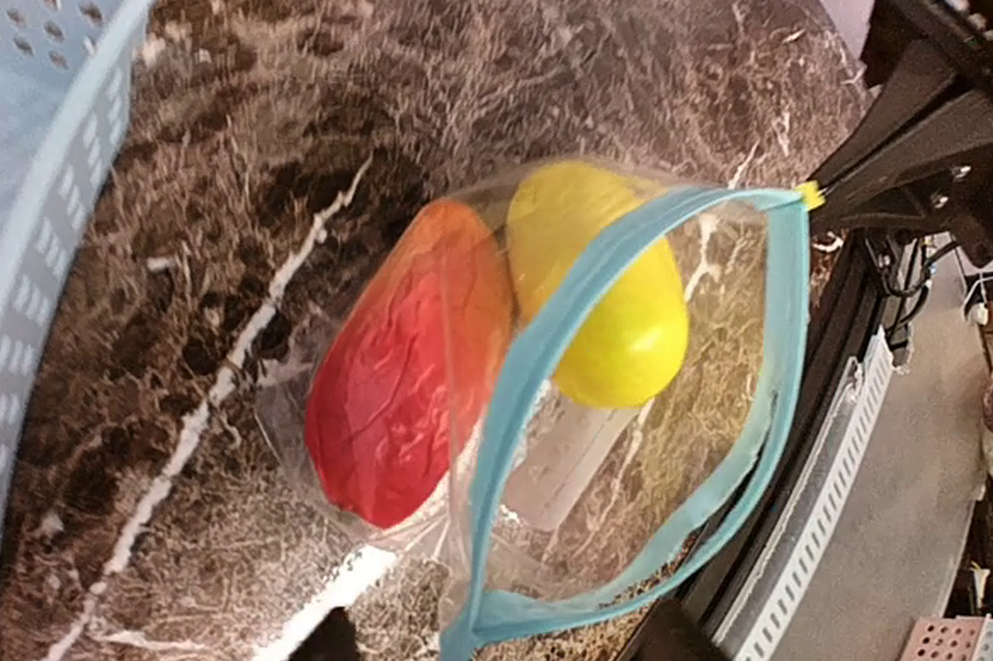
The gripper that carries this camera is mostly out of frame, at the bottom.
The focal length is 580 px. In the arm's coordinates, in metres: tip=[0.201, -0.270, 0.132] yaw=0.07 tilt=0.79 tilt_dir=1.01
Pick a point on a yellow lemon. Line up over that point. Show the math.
Yellow lemon: pixel (628, 350)
Going straight down, the gripper lands at: (333, 535)
Offset right in the picture ≈ 0.056 m
Offset up in the picture ≈ 0.057 m
Picture right, in the arm's axes = (cos(yaw), sin(yaw)) = (cos(0.07), sin(0.07)) = (0.998, 0.070)
Picture up, in the arm's axes = (-sin(yaw), cos(yaw)) = (-0.070, 0.998)
Move = offset right × picture right + offset up × picture up = 0.056 × (0.998, 0.070) + 0.057 × (-0.070, 0.998) = (0.052, 0.061) m
Target = tip + move = (0.201, -0.270) + (0.052, 0.061) = (0.253, -0.209) m
Distance to move = √(0.052² + 0.061²) = 0.080 m
Lined up already (within 0.02 m)? 0.080 ≥ 0.02, so no
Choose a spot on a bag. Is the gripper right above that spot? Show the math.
Bag: pixel (635, 384)
Going straight down, the gripper lands at: (333, 535)
Offset right in the picture ≈ 0.063 m
Offset up in the picture ≈ 0.049 m
Picture right, in the arm's axes = (cos(yaw), sin(yaw)) = (cos(0.07), sin(0.07)) = (0.998, 0.070)
Picture up, in the arm's axes = (-sin(yaw), cos(yaw)) = (-0.070, 0.998)
Move = offset right × picture right + offset up × picture up = 0.063 × (0.998, 0.070) + 0.049 × (-0.070, 0.998) = (0.059, 0.053) m
Target = tip + move = (0.201, -0.270) + (0.059, 0.053) = (0.260, -0.217) m
Distance to move = √(0.059² + 0.053²) = 0.079 m
Lined up (within 0.02 m)? 0.079 ≥ 0.02, so no
